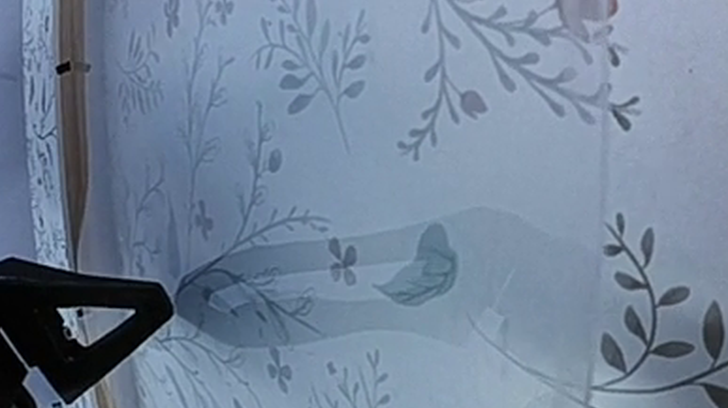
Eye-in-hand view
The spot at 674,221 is 0.0 centimetres above the work surface.
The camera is 9.0 centimetres above the work surface.
